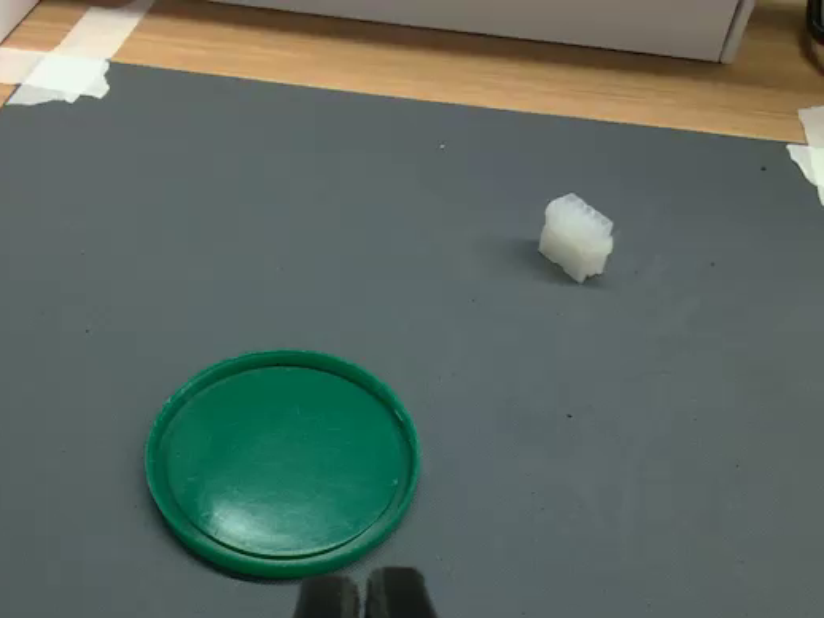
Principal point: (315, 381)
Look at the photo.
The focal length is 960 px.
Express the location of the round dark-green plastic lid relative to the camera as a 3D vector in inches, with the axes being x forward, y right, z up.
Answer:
[12.3, -0.4, -1.0]
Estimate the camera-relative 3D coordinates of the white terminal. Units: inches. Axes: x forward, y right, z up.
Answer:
[14.6, 4.0, 2.3]
